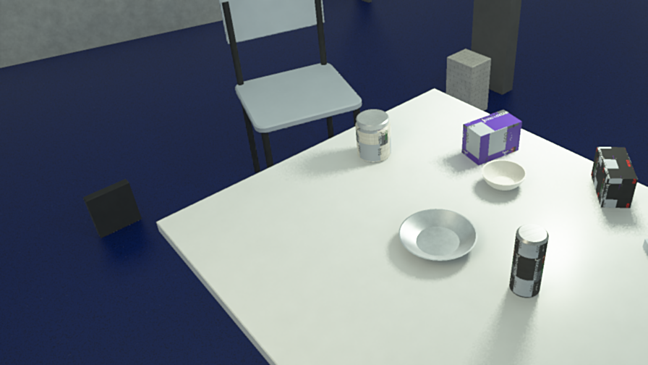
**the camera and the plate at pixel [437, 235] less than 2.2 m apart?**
yep

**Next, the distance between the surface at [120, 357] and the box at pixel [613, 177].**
approximately 1.64 m

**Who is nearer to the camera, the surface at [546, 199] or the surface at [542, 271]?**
the surface at [542, 271]

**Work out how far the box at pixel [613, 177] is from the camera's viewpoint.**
approximately 1.21 m

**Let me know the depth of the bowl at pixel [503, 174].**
approximately 1.36 m

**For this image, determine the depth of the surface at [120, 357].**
approximately 2.06 m

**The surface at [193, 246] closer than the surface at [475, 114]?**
yep

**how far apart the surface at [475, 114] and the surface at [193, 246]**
approximately 0.81 m

